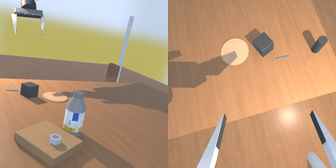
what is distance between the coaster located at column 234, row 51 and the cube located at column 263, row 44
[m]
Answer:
0.112 m
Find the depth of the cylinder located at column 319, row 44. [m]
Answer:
0.290 m
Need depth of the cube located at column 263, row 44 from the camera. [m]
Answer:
0.328 m
